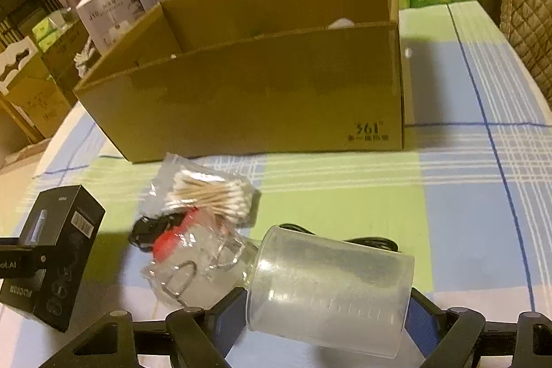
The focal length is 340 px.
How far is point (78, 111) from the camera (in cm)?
50.8
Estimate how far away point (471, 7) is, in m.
0.459
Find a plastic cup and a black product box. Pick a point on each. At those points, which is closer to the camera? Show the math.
Plastic cup: pixel (316, 291), depth ~ 12.8 cm
Black product box: pixel (65, 216), depth ~ 22.9 cm
Compare the depths: 12.8 < 22.9
Answer: plastic cup
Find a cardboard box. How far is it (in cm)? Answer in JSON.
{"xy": [244, 74], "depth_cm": 24.6}
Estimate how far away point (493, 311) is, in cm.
20.6
